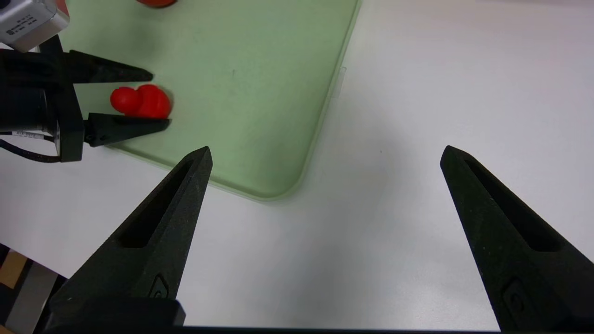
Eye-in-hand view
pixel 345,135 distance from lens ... 27 cm
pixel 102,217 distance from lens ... 32 cm
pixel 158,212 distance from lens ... 9 cm
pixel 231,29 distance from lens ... 32 cm
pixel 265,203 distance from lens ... 28 cm
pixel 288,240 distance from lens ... 26 cm
